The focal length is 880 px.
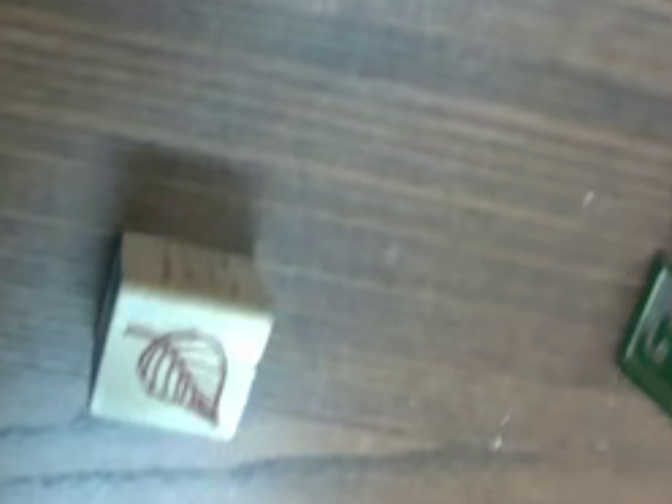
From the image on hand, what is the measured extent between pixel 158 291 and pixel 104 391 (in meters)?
0.023

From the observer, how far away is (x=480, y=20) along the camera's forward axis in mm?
186

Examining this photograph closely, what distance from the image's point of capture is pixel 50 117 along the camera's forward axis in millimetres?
173

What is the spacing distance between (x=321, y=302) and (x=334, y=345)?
0.012m

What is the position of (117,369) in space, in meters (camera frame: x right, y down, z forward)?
(-0.042, 0.023, 0.164)

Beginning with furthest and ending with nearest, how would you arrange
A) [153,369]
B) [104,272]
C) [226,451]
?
[226,451]
[104,272]
[153,369]

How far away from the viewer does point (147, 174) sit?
0.597ft

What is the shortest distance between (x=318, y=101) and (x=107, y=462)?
0.098 meters

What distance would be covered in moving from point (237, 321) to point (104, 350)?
0.026m

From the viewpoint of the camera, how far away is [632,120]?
7.91 inches

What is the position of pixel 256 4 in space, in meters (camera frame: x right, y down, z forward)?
(-0.016, -0.048, 0.174)

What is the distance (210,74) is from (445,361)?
87mm

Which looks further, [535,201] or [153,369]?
[535,201]

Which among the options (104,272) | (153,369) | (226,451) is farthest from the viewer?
(226,451)

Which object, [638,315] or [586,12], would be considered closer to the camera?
[586,12]

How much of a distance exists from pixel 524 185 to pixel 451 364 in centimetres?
4.4

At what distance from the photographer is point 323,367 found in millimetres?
208

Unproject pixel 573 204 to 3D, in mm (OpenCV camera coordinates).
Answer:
(50, -10, 205)

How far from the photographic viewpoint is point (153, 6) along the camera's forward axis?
0.558 ft

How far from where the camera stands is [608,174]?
0.671ft

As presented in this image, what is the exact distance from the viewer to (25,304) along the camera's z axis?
0.186 m

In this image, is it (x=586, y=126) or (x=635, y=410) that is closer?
(x=586, y=126)

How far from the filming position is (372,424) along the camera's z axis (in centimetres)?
21.6
